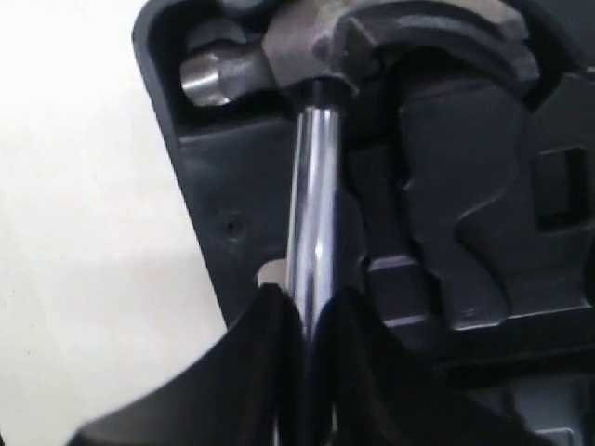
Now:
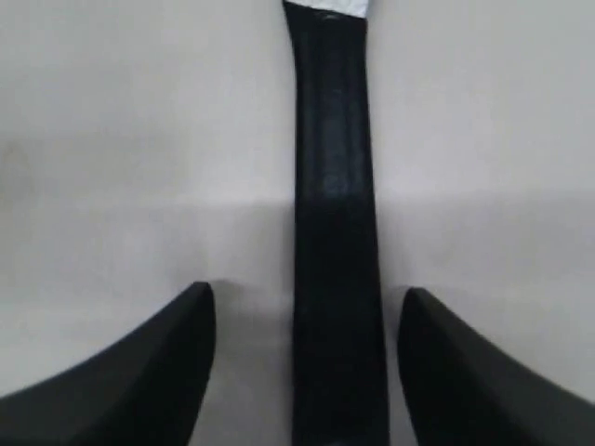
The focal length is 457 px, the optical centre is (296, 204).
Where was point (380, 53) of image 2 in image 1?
out of view
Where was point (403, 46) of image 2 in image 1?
out of view
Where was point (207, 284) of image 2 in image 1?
on the gripper
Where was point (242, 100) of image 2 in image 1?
out of view
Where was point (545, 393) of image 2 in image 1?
on the gripper
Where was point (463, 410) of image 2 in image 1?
on the gripper
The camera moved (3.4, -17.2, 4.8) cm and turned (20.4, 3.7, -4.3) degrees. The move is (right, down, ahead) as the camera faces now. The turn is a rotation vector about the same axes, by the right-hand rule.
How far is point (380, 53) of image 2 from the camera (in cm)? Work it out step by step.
Match in image 1: out of view, so can't triangulate
Estimated depth ≈ 12.9 cm
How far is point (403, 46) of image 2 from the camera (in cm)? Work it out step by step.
Match in image 1: out of view, so can't triangulate
Estimated depth ≈ 12.9 cm
